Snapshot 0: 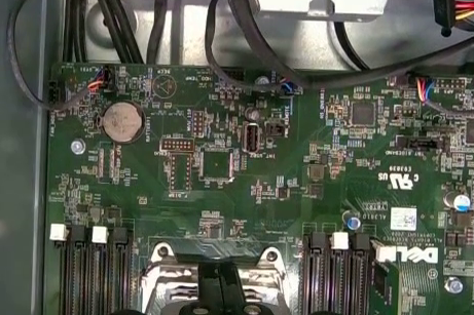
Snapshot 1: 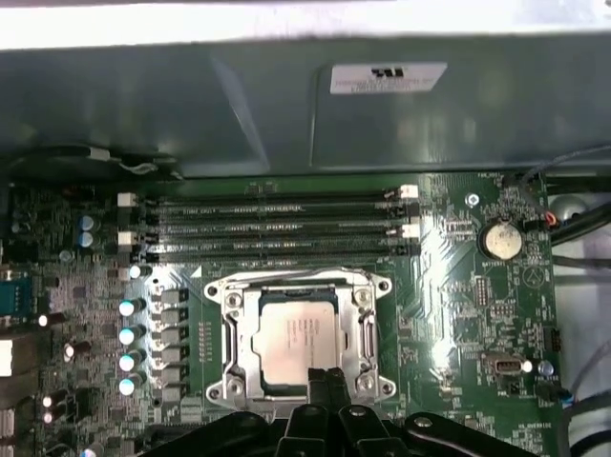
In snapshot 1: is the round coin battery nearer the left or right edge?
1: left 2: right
2

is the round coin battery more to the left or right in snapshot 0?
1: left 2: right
1

